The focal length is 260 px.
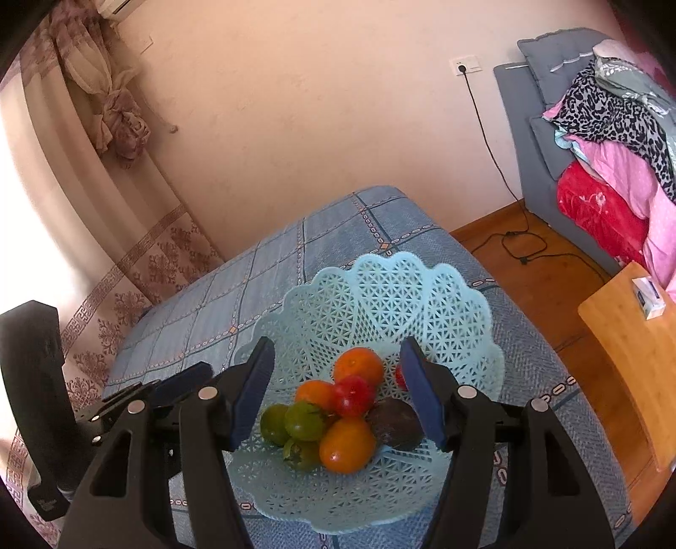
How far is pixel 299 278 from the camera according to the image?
371mm

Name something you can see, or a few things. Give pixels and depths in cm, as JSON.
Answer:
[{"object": "orange-coloured oval fruit", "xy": [347, 444], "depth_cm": 13.8}]

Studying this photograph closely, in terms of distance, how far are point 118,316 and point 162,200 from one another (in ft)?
2.073

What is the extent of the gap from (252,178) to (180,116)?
0.496 metres

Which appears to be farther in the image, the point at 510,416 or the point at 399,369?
the point at 399,369

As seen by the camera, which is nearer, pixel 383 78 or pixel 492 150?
pixel 383 78

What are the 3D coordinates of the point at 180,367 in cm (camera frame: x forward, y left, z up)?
(36.0, 25.8, -15.0)

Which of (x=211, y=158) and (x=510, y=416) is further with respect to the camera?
(x=211, y=158)

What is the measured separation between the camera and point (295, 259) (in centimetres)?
43.2

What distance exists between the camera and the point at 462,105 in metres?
0.937

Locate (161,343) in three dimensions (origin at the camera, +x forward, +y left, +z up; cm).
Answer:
(44.5, 36.6, -13.9)

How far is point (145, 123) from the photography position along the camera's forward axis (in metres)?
0.753

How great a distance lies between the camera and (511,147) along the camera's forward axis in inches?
41.10

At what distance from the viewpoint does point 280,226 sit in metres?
1.245

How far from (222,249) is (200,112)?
71.9 centimetres

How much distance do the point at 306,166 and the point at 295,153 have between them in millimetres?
78

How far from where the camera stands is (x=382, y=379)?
0.593 ft

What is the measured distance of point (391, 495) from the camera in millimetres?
101
